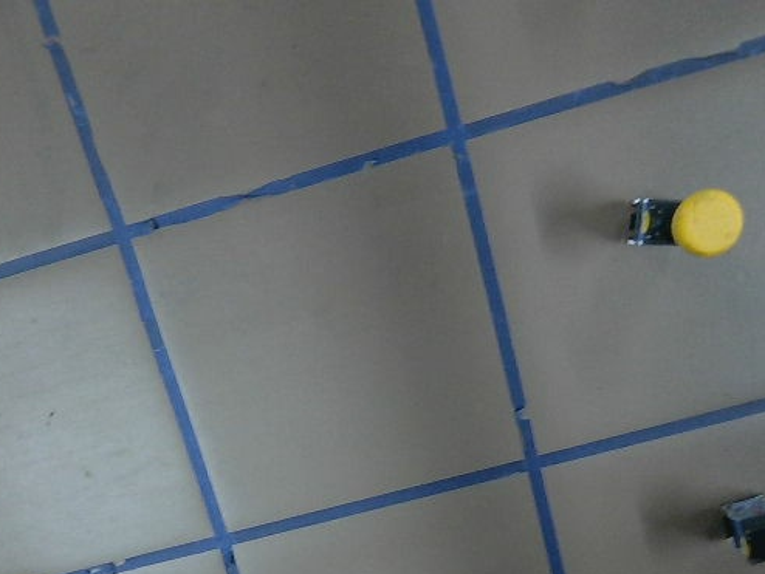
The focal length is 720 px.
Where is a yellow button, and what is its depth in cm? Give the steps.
Pixel: (706, 225)
Opposite edges: (672, 222), (742, 222)
Apparent size = 742 - 672 = 70 px
Physical size ~ 3.9 cm
Distance from the camera = focal length * physical size / apparent size = 720 * 3.9 / 70 = 40.1 cm
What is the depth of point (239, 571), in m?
0.557
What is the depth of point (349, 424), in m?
0.526
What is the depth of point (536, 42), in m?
0.461
